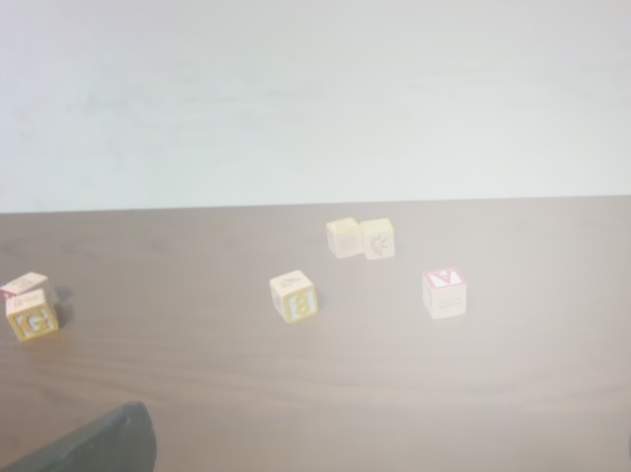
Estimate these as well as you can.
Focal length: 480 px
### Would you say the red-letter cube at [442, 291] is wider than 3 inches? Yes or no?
no

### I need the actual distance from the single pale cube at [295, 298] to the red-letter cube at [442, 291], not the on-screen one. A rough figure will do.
about 5 inches

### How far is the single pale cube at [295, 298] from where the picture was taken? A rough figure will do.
about 16 inches

